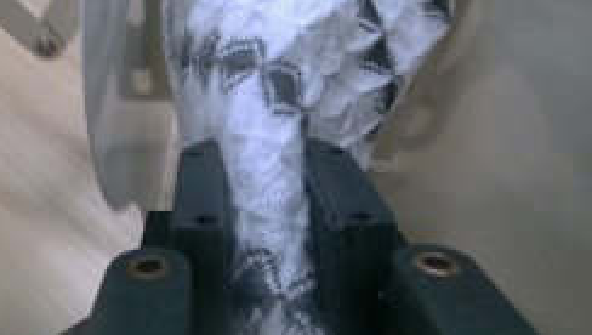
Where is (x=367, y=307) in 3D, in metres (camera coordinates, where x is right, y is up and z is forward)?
(0.010, -0.020, 0.080)

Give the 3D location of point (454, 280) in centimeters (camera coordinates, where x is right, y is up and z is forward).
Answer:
(2.0, -1.4, 7.1)

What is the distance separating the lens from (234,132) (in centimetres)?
9.2

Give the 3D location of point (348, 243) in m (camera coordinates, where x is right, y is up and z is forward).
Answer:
(0.007, -0.011, 0.077)

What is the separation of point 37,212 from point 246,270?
15.4 cm

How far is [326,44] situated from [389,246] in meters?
0.041

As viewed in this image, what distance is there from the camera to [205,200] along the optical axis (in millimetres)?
80

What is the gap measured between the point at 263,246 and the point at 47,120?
0.187m

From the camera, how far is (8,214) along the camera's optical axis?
19.9 cm

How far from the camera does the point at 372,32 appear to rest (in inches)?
4.37

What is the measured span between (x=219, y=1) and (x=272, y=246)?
48mm

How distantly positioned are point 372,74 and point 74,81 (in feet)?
0.608

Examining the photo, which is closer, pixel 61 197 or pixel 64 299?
pixel 64 299

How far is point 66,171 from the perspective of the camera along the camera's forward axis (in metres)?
0.216

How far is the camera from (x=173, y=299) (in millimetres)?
63

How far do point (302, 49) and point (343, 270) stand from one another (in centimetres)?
4.1

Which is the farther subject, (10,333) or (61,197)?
(61,197)

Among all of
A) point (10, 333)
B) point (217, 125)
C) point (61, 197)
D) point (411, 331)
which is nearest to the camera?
point (411, 331)

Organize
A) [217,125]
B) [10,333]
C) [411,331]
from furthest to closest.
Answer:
1. [10,333]
2. [217,125]
3. [411,331]

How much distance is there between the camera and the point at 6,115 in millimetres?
228

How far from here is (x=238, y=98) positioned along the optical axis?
9.3 cm

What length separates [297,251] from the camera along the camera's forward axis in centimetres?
8.4

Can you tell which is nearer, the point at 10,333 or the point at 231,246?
the point at 231,246
